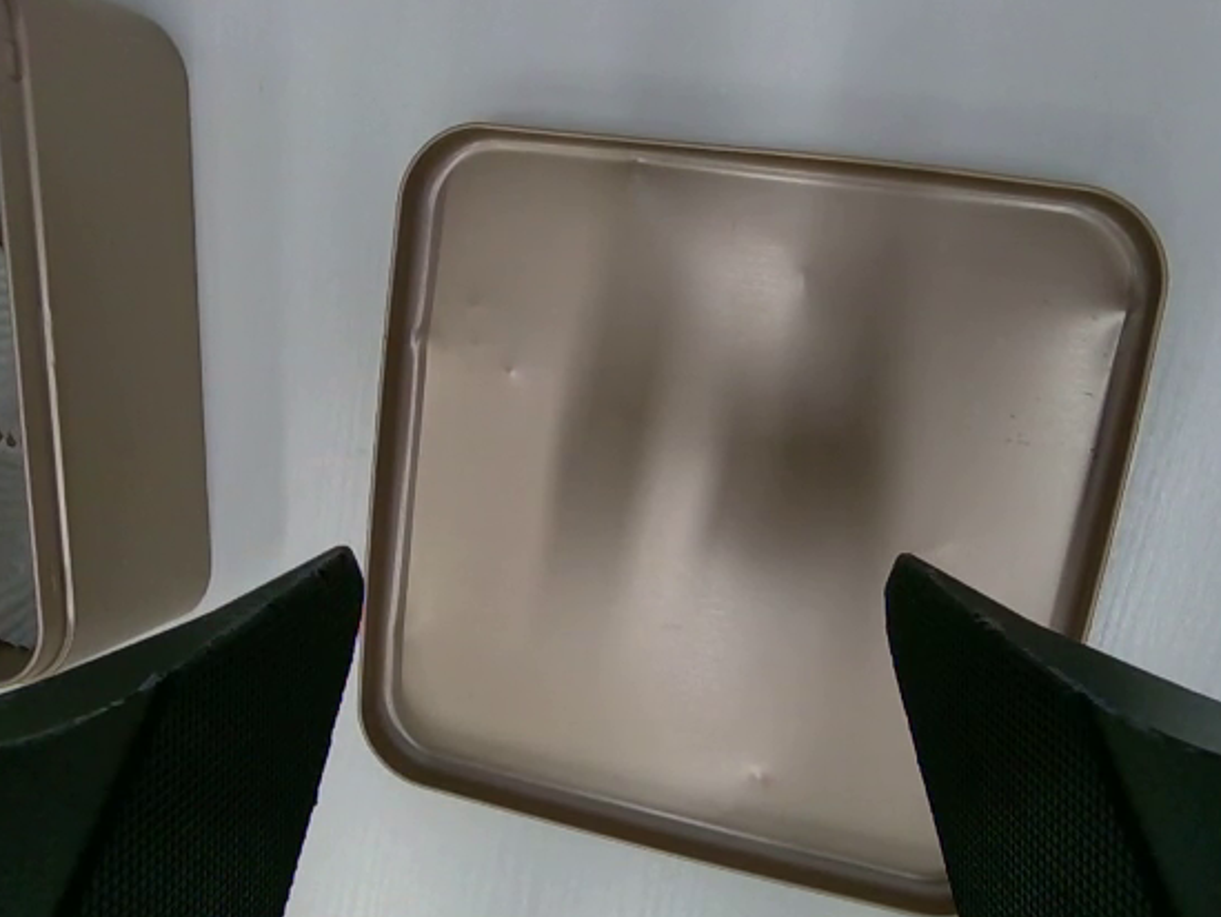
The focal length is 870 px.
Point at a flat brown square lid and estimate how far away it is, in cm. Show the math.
Pixel: (767, 338)
Edges: (375, 473), (1105, 562)
Size in pixels = √((1105 − 375)² + (562 − 473)²) = 735 px
Actual size ≈ 19.3 cm
Depth = focal length × actual size ÷ size in pixels = 870 × 19.3 ÷ 735 = 22.8 cm
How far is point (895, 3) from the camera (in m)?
0.202
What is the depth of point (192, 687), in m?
0.093
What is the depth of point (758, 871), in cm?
24.0
